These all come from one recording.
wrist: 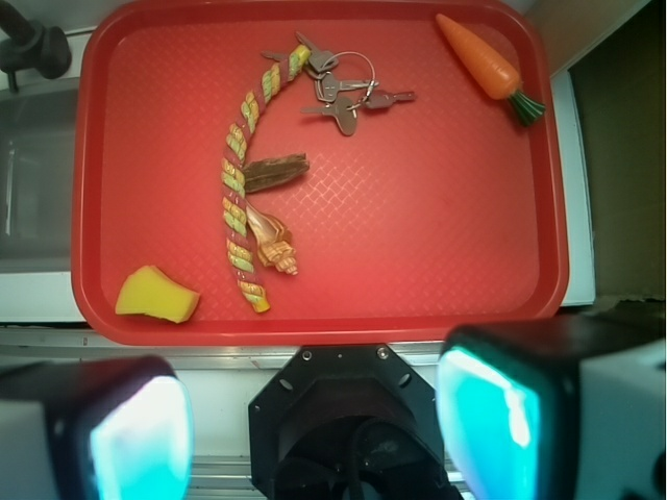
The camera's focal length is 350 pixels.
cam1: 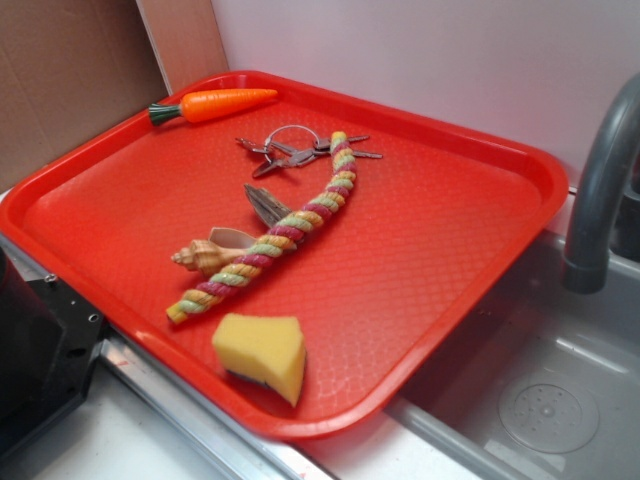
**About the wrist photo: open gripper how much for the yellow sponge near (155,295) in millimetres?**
34

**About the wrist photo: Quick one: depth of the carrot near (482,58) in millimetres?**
280

